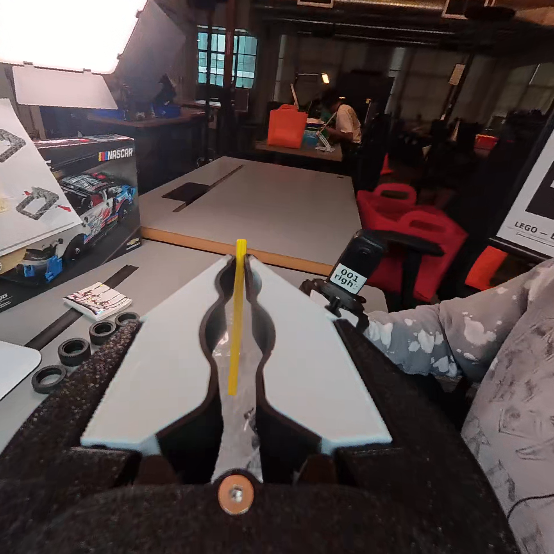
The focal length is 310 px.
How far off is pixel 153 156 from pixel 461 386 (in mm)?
3865

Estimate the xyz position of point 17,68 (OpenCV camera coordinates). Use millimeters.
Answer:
(-474, -378, 547)

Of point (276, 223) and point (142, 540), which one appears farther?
point (276, 223)

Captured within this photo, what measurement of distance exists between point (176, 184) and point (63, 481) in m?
1.305

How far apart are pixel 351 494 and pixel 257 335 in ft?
0.218

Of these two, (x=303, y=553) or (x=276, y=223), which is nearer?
(x=303, y=553)

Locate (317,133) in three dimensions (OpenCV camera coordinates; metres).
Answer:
(0.348, -1.343, 3.098)

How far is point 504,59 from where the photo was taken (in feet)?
17.701

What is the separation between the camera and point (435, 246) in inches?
40.46

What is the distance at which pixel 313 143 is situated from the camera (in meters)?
3.261

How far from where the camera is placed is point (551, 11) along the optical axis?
502.7 cm

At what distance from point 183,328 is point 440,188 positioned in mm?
5317

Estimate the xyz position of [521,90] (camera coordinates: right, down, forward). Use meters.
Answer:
(3.711, -2.849, 5.422)

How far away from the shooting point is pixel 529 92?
17.652ft

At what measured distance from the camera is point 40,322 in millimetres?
510

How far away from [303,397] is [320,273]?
76.0 centimetres

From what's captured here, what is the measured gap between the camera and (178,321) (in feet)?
0.304

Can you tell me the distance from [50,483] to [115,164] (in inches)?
28.95

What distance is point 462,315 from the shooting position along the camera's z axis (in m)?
0.494

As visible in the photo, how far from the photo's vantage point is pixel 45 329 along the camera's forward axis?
0.498 meters
